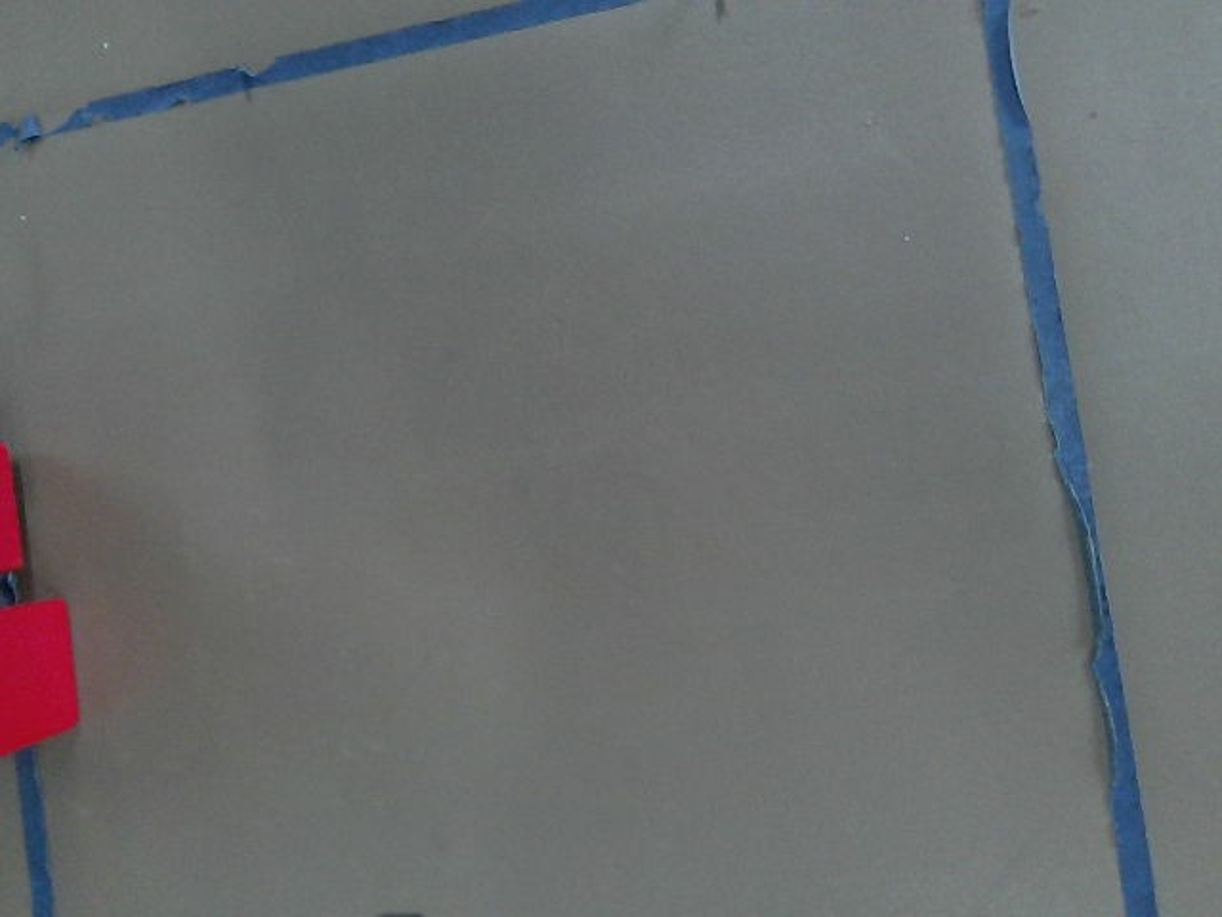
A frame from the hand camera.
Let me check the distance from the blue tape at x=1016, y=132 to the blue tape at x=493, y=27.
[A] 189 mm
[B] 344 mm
A
